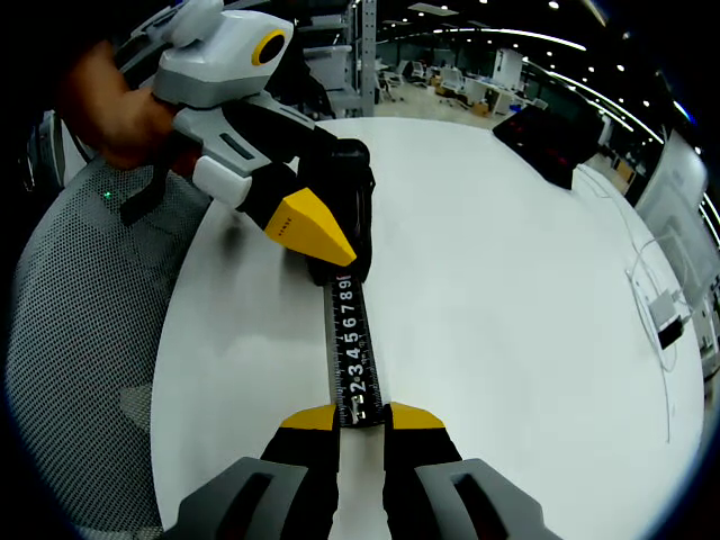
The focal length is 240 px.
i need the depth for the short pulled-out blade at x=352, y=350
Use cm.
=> Close to 12.6 centimetres.
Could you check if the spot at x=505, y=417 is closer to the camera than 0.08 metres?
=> nope
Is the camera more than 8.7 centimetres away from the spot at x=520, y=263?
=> yep
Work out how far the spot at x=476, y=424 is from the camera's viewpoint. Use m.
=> Maybe 0.115 metres.
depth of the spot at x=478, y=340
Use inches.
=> Around 5.7 inches.
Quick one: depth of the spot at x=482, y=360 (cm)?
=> Close to 13.7 centimetres.
